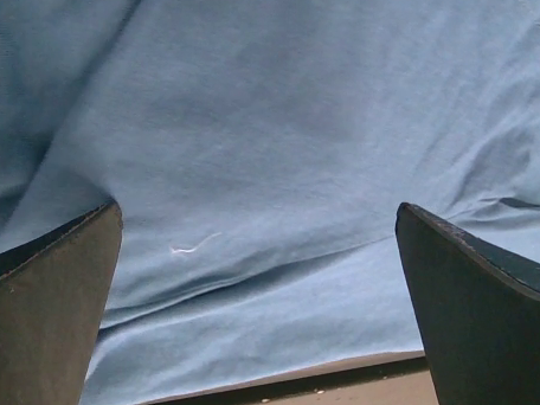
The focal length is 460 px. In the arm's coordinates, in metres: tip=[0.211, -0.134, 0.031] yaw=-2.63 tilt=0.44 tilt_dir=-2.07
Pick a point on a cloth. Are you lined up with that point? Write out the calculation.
Cloth: pixel (268, 57)
Spot straight below the gripper: (246, 196)
Gap right in the image ≈ 0.009 m
Gap up in the image ≈ 0.047 m
Image right, in the arm's axes = (cos(yaw), sin(yaw)) = (cos(-2.63), sin(-2.63)) = (-0.872, -0.490)
Image up, in the arm's axes = (-sin(yaw), cos(yaw)) = (0.490, -0.872)
Move = gap right × image right + gap up × image up = 0.009 × (-0.872, -0.490) + 0.047 × (0.490, -0.872) = (0.015, -0.045) m
Target = tip + move = (0.211, -0.134) + (0.015, -0.045) = (0.226, -0.179) m
Length of the move = √(0.015² + (-0.045)²) = 0.047 m
Lined up (within 0.02 m)? 0.047 ≥ 0.02, so no
